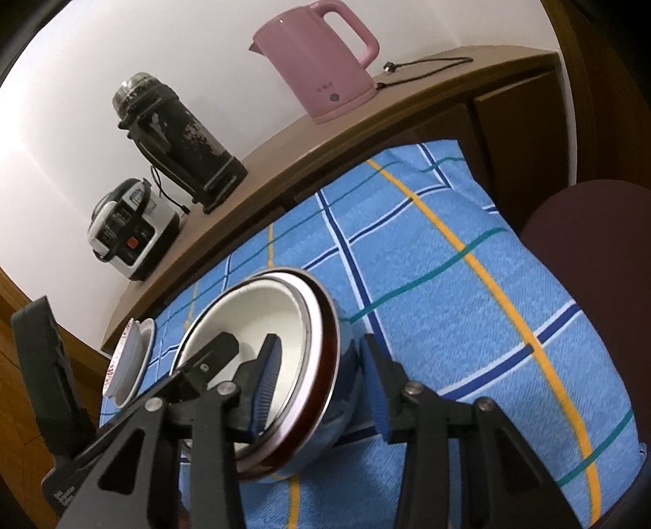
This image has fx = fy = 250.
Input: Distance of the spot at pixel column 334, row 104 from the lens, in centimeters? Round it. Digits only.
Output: 35
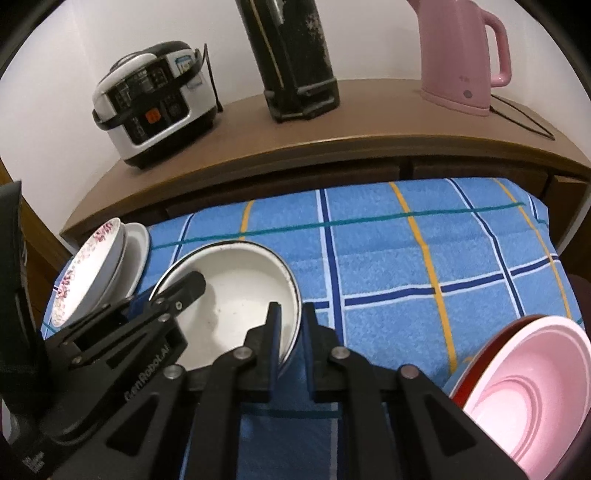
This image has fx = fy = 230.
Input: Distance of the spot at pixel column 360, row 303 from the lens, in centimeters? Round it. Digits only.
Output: 15
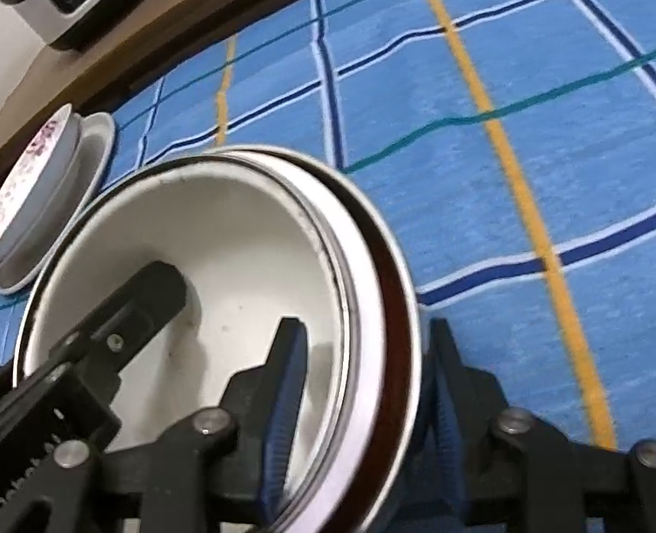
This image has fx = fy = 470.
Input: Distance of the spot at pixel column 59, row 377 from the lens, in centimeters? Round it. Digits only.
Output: 9
